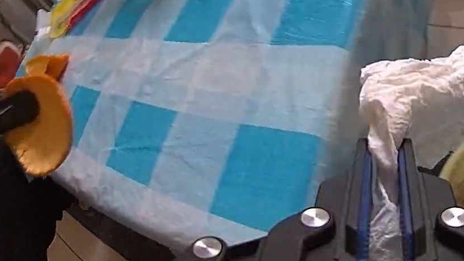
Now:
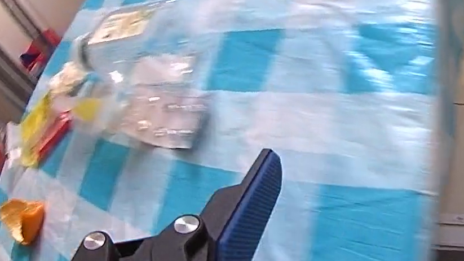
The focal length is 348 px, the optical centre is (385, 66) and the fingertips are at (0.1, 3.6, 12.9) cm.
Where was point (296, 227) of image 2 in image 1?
[274, 9]
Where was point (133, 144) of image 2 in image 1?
out of view
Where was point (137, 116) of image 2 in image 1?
out of view
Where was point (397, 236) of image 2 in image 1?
[342, 7]
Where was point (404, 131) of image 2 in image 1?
out of view
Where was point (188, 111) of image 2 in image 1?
out of view
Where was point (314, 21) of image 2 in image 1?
out of view
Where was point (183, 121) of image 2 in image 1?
out of view
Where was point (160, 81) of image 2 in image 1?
out of view
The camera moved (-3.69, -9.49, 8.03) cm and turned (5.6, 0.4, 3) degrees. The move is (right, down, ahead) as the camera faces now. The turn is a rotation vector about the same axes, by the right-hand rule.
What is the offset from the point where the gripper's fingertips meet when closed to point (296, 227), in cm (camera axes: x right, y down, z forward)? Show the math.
Same point in image 1: (274, 9)
Lens distortion: too large to triangulate
Estimated depth ~ 16.0 cm
Right of the camera ~ -4.5 cm
Down from the camera ~ 8.2 cm
From the fingertips = (right, down, depth) - fingertips = (-4.5, 8.2, 16.0) - (0.1, 3.6, 12.9) = (-4.6, 4.6, 3.1) cm
Would the fingertips close on that exact spot? no
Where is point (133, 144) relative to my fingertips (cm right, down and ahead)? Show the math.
Same point in image 1: out of view, so can't triangulate
Estimated depth ~ 21.2 cm
Right of the camera ~ -19.5 cm
Down from the camera ~ 6.0 cm
From the fingertips = (right, down, depth) - fingertips = (-19.5, 6.0, 21.2) - (0.1, 3.6, 12.9) = (-19.6, 2.4, 8.3) cm
Would the fingertips close on that exact spot? no
